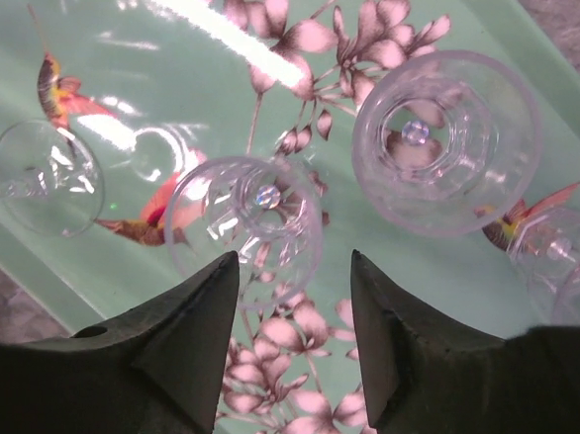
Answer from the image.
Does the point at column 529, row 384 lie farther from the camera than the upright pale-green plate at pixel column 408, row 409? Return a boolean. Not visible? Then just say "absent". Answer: absent
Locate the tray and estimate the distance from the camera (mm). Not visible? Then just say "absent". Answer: column 82, row 77, 224 millimeters
